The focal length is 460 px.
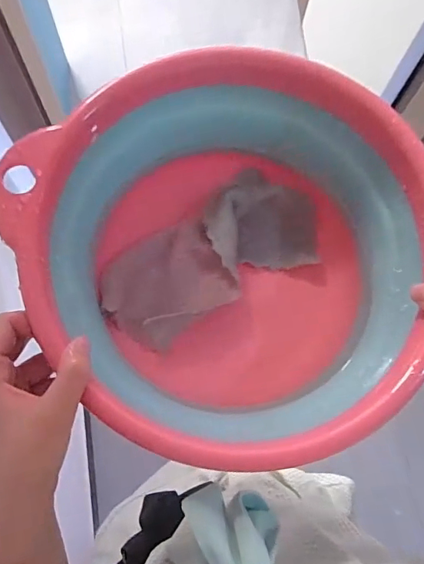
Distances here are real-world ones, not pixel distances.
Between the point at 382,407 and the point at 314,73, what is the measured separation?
0.224 meters

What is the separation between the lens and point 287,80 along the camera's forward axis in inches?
13.22

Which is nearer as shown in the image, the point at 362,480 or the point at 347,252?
the point at 347,252

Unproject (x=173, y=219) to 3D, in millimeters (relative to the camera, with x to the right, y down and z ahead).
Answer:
(-32, -51, 389)

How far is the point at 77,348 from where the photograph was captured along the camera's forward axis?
0.258m

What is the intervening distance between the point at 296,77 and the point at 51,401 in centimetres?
26.5

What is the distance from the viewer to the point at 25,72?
0.732m

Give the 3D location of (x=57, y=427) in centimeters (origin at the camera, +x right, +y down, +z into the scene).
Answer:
(-8.2, 7.8, 23.9)

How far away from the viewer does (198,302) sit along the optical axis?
34.6 centimetres

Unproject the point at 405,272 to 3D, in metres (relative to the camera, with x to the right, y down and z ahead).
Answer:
(0.131, -0.005, 0.323)

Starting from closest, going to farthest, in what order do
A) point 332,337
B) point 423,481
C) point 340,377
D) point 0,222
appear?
point 0,222 < point 340,377 < point 332,337 < point 423,481

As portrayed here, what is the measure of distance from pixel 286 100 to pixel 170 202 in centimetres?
11.6

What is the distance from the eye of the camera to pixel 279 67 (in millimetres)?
332

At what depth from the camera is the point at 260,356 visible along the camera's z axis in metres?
0.351

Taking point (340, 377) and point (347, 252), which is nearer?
point (340, 377)

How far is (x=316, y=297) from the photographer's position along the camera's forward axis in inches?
14.36

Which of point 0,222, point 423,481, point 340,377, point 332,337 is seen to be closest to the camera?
point 0,222

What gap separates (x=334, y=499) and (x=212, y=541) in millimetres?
317

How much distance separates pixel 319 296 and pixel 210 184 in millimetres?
127

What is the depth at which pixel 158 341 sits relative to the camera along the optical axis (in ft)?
1.113

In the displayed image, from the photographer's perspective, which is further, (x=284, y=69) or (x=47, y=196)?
(x=284, y=69)

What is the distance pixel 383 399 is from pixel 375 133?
17.9cm

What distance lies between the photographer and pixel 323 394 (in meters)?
0.311
